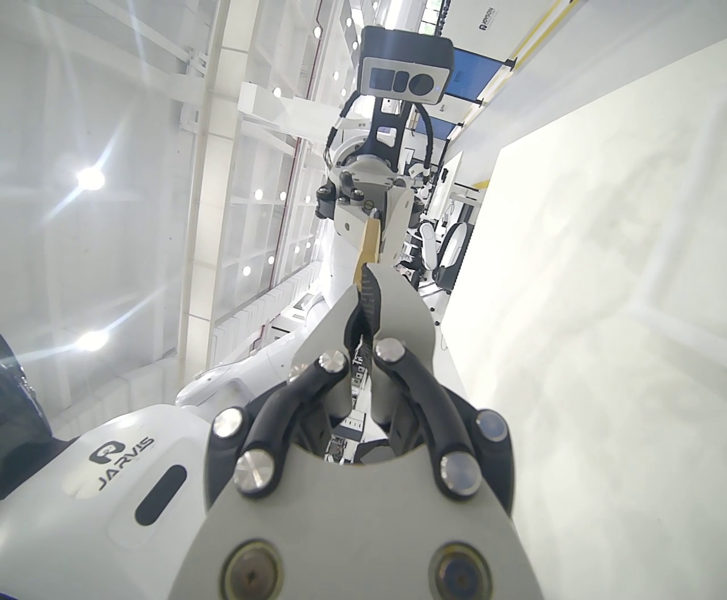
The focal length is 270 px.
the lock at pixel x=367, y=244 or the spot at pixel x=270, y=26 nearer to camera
The lock at pixel x=367, y=244.

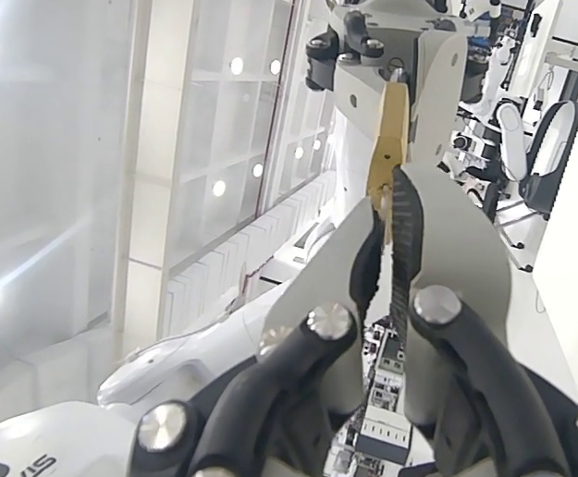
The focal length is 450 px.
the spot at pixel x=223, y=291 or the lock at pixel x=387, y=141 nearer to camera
The lock at pixel x=387, y=141.

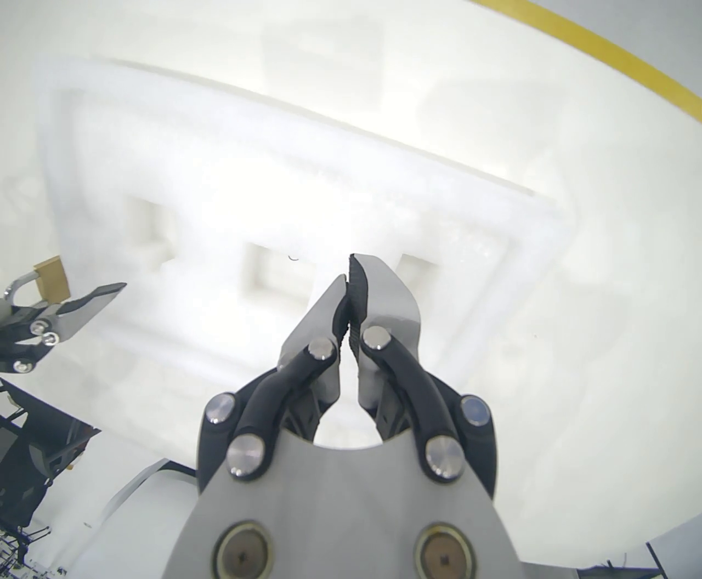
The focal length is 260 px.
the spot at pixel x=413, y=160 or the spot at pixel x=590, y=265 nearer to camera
The spot at pixel x=413, y=160.

